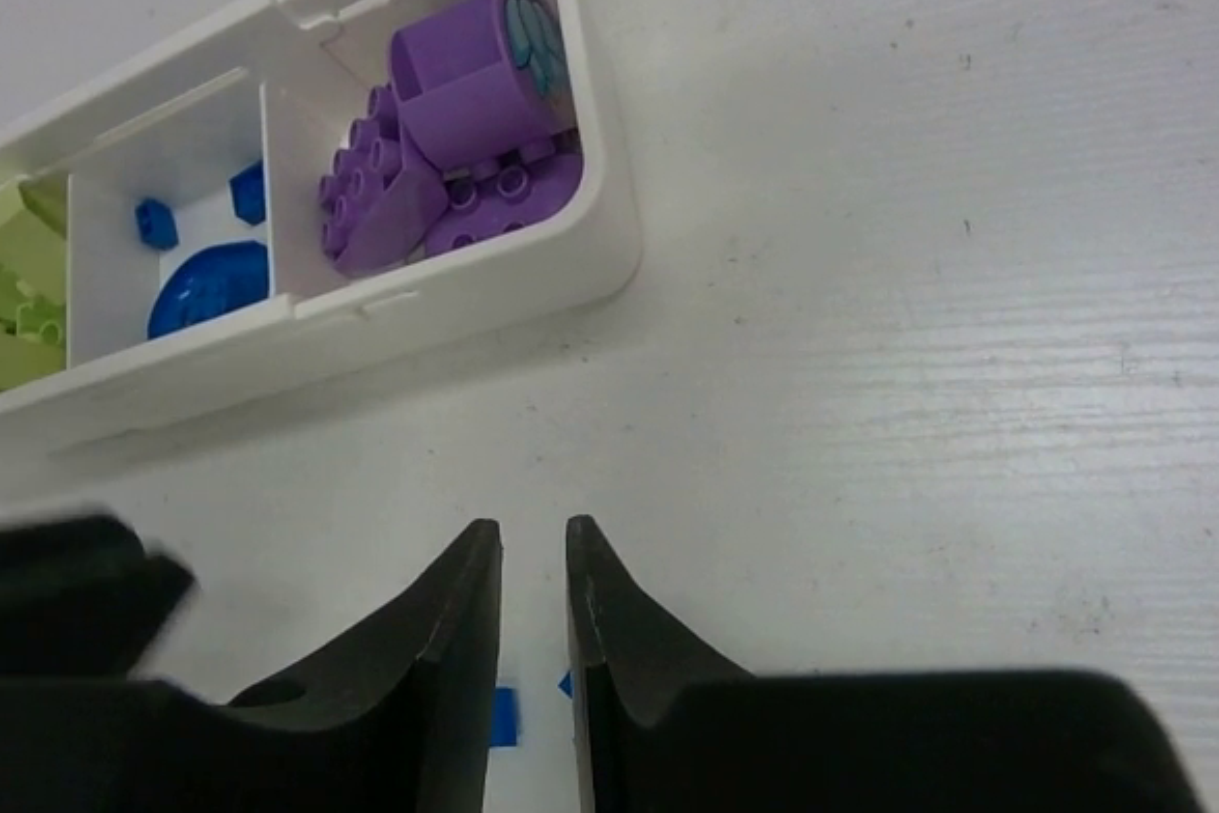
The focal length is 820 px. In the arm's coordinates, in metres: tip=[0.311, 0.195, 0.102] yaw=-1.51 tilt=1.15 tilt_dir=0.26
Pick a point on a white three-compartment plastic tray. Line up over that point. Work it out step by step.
White three-compartment plastic tray: at (270, 79)
Going straight down, the gripper lands at: (663, 561)
Offset right in the picture ~ -0.102 m
Offset up in the picture ~ 0.146 m
Picture right, in the arm's axes = (cos(yaw), sin(yaw)) = (cos(-1.51), sin(-1.51)) = (0.061, -0.998)
Picture up, in the arm's axes = (-sin(yaw), cos(yaw)) = (0.998, 0.061)
Move = offset right * picture right + offset up * picture up = -0.102 * (0.061, -0.998) + 0.146 * (0.998, 0.061) = (0.139, 0.111) m
Target = tip + move = (0.311, 0.195) + (0.139, 0.111) = (0.450, 0.306) m
Length of the move = sqrt(0.139**2 + 0.111**2) = 0.178 m
Lined up already (within 0.02 m)? 0.178 >= 0.02, so no
